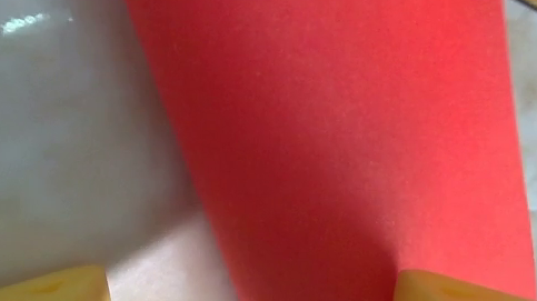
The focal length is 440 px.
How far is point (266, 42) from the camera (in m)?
0.076
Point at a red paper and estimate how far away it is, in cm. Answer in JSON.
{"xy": [320, 33], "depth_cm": 7.7}
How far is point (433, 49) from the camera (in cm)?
8.5
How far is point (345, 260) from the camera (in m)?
0.092
